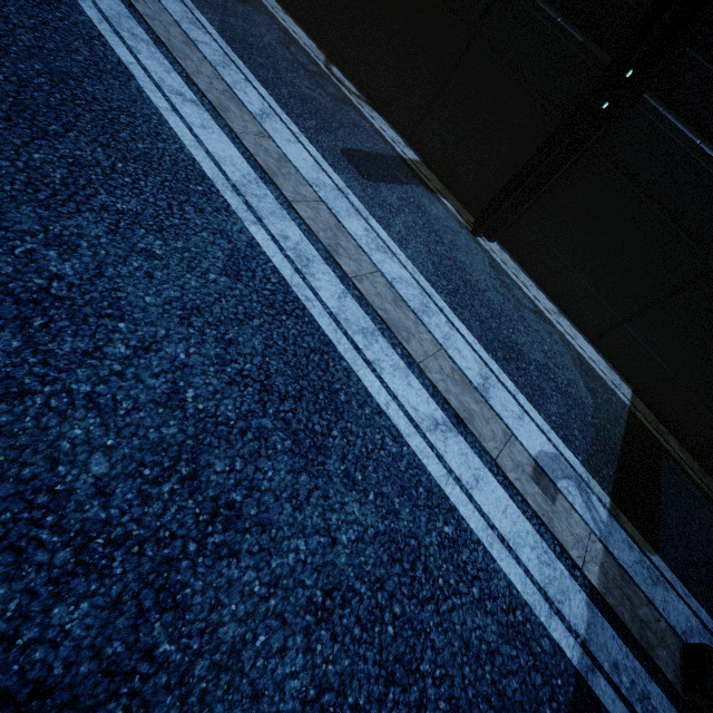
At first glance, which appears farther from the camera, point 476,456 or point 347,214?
point 347,214

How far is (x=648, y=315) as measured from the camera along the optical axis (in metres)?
6.51

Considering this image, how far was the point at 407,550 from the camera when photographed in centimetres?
260

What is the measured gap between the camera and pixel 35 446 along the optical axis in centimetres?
184

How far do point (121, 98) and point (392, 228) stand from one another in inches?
139

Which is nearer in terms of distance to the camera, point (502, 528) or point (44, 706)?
point (44, 706)

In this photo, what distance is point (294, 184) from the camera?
4605 millimetres

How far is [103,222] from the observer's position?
9.21 ft

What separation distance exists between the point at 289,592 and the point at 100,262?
102 inches

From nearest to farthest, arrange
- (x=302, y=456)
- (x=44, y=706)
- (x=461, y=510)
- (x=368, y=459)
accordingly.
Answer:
(x=44, y=706), (x=302, y=456), (x=368, y=459), (x=461, y=510)

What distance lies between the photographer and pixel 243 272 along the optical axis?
3.29 m

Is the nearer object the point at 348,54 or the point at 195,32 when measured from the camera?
the point at 195,32

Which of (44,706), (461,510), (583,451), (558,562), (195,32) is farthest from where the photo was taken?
(195,32)

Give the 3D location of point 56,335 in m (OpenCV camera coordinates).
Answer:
(-1.84, -0.13, 2.18)

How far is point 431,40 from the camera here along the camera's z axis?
24.1 feet

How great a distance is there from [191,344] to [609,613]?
4432 millimetres

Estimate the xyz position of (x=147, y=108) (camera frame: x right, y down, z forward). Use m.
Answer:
(-2.29, -2.72, 3.91)

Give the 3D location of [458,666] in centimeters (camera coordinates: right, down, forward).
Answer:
(67, 203, 233)

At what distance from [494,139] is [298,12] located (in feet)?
20.9

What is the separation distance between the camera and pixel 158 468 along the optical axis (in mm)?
2074

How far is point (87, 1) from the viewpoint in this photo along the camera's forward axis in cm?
449

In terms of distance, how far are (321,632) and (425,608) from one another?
784 mm

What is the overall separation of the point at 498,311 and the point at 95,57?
19.9 ft
